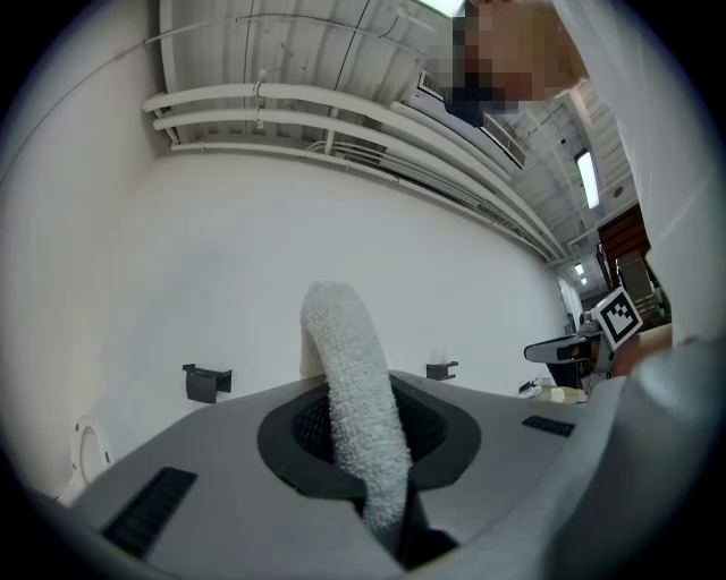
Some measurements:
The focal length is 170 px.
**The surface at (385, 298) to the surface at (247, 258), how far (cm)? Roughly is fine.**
Around 81 cm.

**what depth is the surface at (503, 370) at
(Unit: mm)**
Around 1148 mm.

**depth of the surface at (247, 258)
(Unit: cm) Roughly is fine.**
Around 81 cm.

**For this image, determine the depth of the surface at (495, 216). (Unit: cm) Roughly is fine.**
Around 190 cm.

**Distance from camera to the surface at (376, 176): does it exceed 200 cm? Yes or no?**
No.

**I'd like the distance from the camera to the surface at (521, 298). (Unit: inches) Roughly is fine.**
Around 65 in.

